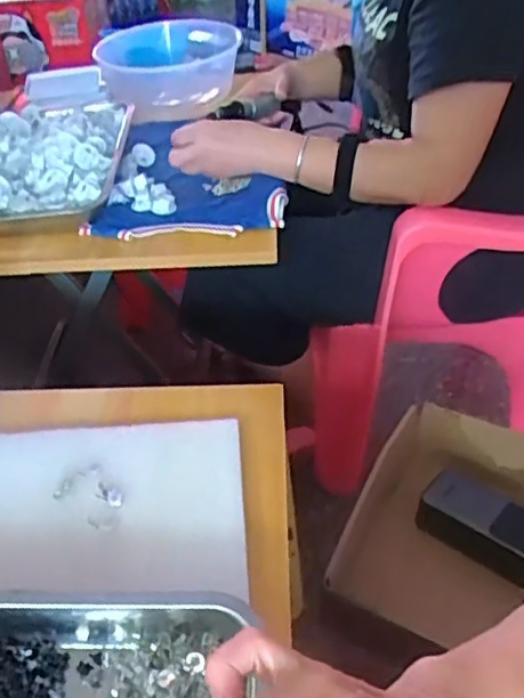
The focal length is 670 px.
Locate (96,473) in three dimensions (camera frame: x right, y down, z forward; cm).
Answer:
(-14.0, 10.6, 55.1)

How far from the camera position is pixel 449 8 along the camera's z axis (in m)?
1.103

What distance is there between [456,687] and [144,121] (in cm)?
103.5

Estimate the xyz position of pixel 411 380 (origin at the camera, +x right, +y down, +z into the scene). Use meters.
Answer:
(0.317, 0.073, 1.491)

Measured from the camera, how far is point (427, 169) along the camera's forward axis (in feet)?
2.907

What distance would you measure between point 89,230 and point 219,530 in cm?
51.1

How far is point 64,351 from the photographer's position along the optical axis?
1545 mm

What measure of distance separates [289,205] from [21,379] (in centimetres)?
88.4

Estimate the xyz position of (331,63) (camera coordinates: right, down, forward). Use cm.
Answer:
(10.1, -43.2, 111.9)

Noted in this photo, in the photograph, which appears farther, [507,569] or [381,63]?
[381,63]

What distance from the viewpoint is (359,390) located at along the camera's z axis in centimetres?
117.2

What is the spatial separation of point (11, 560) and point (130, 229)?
0.514 metres

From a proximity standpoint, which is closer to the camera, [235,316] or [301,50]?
[235,316]

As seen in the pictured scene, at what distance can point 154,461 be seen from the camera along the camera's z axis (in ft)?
1.836

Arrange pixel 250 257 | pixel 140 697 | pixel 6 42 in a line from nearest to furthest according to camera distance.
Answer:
pixel 140 697 → pixel 250 257 → pixel 6 42

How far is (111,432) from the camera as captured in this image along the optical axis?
594mm

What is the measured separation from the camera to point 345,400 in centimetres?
119.0

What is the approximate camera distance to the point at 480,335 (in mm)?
1055

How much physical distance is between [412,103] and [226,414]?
44.3cm

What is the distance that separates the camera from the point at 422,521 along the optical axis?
77.8cm

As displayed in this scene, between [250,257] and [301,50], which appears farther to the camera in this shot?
[301,50]

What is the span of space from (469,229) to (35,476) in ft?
1.985

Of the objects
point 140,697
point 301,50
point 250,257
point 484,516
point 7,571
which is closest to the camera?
point 140,697
